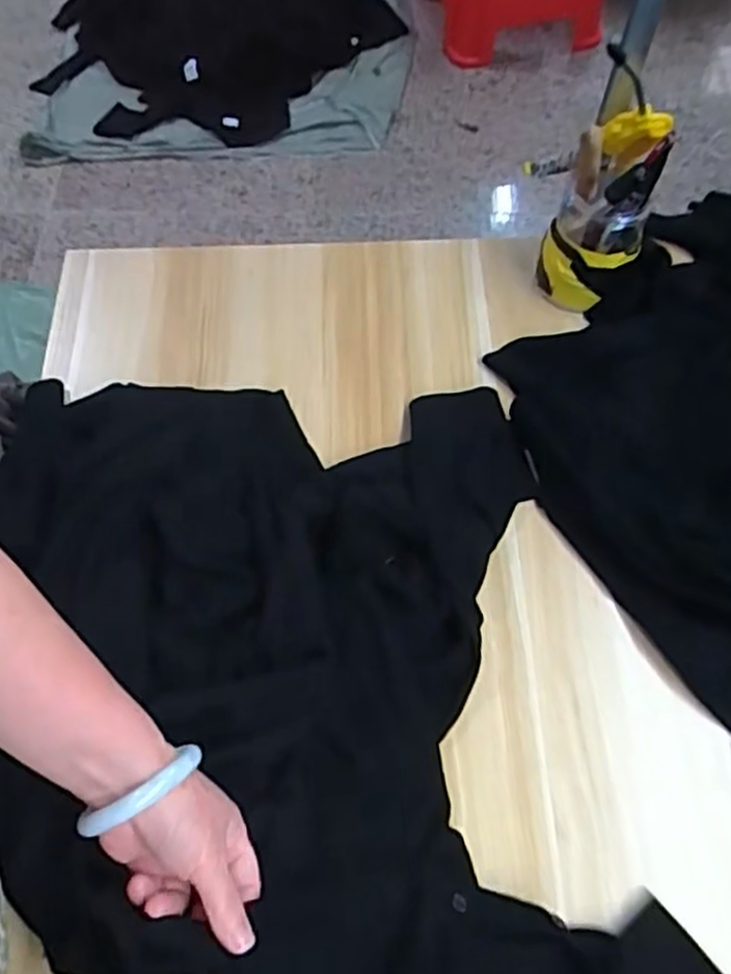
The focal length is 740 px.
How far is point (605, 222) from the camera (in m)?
0.601
